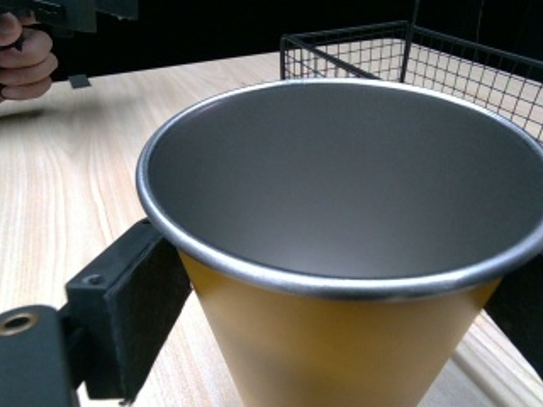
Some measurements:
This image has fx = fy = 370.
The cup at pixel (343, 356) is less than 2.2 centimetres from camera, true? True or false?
False
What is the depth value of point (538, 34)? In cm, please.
128.0 centimetres
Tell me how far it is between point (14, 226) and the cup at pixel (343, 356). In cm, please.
25.6 centimetres
